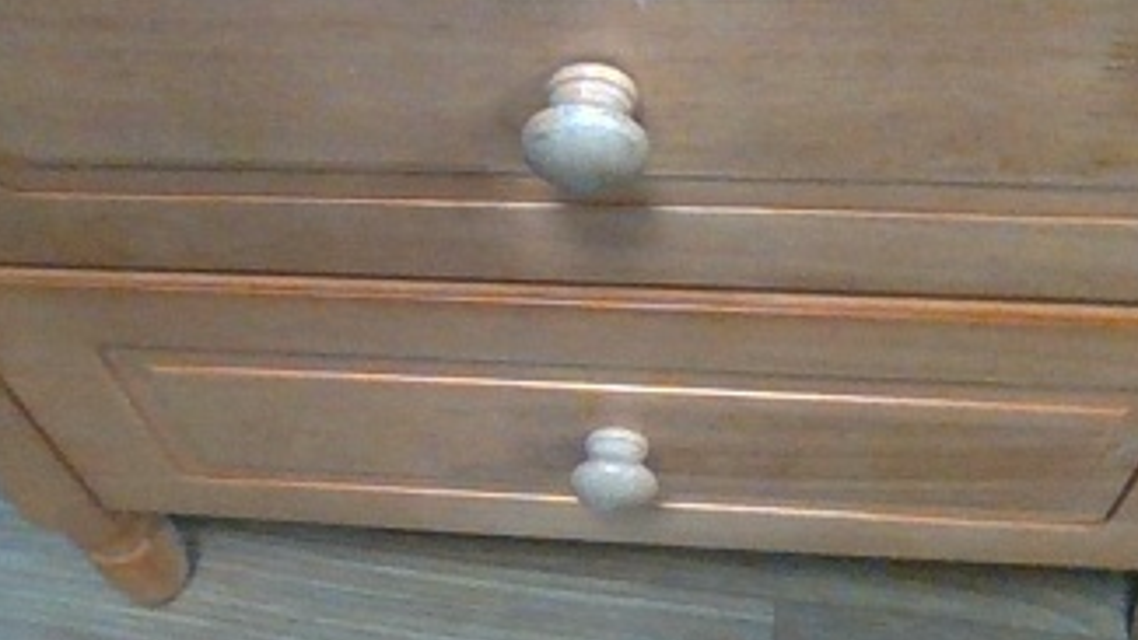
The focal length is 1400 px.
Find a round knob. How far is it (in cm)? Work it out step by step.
Pixel: (583, 138)
Edges: (584, 64), (584, 194)
Apparent size = 194 − 64 = 130 px
True size ≈ 2.5 cm
Distance from the camera = focal length × true size / apparent size = 1400 × 2.5 / 130 = 26.9 cm
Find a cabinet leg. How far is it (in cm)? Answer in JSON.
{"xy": [148, 557], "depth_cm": 55.6}
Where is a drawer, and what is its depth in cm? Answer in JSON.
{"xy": [793, 424], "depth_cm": 38.9}
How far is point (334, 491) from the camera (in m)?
0.46
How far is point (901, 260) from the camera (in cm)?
31.9
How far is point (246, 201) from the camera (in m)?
0.33
